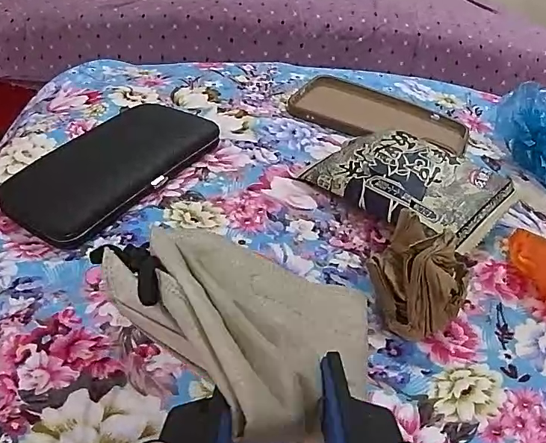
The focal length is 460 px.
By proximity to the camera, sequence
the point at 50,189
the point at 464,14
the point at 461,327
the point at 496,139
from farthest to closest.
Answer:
the point at 464,14 → the point at 496,139 → the point at 50,189 → the point at 461,327

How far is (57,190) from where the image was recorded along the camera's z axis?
25.6cm

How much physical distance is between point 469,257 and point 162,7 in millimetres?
910

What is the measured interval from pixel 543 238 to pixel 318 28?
79.2 cm

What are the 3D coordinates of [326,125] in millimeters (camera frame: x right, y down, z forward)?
(43, -77, 363)

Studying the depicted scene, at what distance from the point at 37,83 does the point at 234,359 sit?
1.097 metres

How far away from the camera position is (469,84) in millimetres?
963

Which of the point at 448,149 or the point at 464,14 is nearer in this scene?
the point at 448,149

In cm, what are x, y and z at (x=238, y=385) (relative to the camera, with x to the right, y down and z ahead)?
(-0.9, 4.1, 11.1)

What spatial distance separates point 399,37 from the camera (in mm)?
918

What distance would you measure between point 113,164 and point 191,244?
16.0 cm

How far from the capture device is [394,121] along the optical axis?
0.377 m

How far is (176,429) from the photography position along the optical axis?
84 millimetres

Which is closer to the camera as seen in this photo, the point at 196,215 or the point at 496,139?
the point at 196,215

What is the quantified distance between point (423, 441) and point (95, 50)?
102.6 cm

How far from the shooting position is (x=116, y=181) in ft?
0.879

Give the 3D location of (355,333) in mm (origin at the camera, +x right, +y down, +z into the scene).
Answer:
(28, 38, 151)

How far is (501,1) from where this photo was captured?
79.36 inches

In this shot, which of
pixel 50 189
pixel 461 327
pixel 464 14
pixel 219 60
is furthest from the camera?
pixel 464 14

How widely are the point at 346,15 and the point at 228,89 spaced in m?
0.665

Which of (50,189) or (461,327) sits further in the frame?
(50,189)

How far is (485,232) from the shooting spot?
249 mm

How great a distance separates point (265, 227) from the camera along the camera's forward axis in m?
0.262
